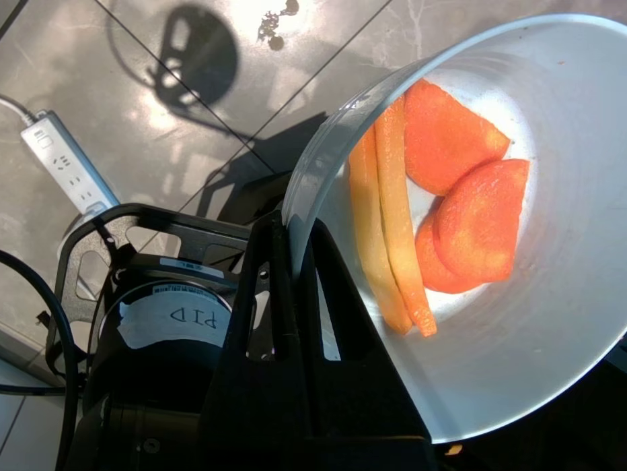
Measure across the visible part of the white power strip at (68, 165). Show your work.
Real size ≈ 6.4 cm
Edge pixels: (52, 177), (84, 154)
Apparent size = √((84 − 52)² + (177 − 154)²) = 39 px
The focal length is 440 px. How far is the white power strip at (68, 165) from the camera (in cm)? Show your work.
Depth = focal length × real size / apparent size = 440 × 6.4 / 39 = 72.2 cm
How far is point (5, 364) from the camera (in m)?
0.950
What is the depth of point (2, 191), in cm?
75.9
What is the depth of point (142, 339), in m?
0.235
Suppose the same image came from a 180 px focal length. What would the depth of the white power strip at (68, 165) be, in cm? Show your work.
Depth = focal length × real size / apparent size = 180 × 6.4 / 39 = 29.5 cm
